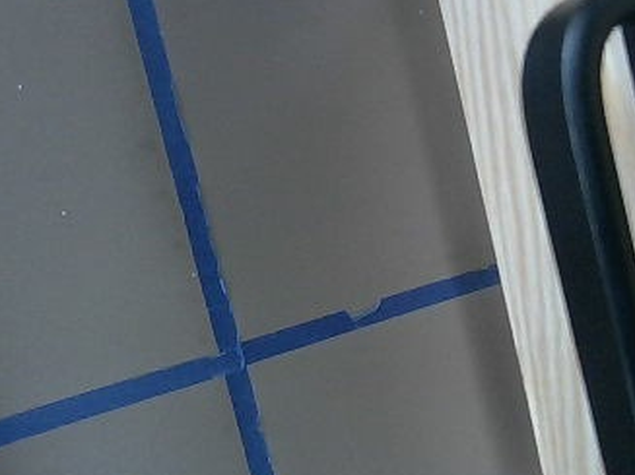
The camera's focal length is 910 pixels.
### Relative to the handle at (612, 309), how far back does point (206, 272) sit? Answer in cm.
23.2 centimetres

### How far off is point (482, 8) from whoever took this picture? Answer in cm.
23.4 centimetres

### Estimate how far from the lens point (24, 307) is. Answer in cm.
34.6 centimetres

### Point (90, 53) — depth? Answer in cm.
35.3 centimetres

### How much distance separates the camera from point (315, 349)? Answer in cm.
38.6 centimetres

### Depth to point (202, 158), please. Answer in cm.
36.9 centimetres

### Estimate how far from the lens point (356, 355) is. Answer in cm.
39.2 centimetres

